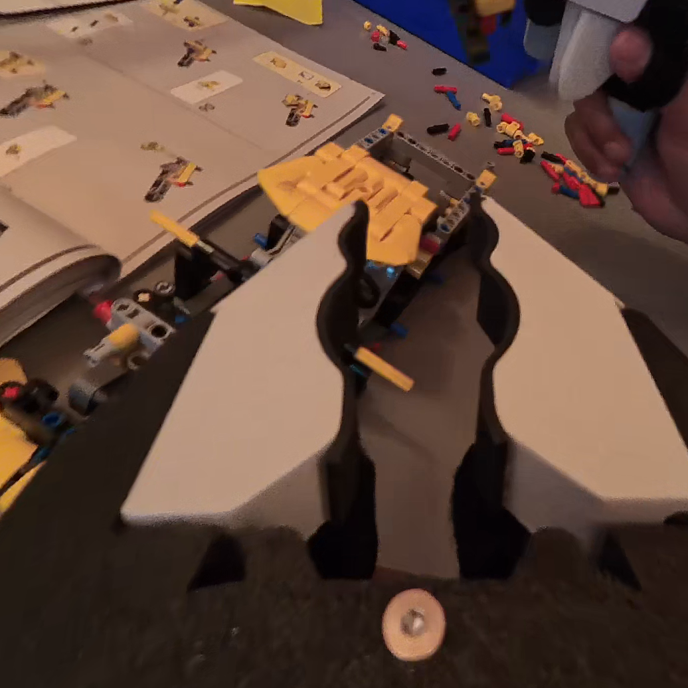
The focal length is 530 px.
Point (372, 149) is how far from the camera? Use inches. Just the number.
11
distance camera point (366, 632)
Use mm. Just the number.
55
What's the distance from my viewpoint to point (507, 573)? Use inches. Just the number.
8
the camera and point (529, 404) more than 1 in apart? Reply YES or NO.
YES
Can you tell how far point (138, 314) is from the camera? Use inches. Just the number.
8
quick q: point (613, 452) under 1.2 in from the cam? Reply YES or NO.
NO
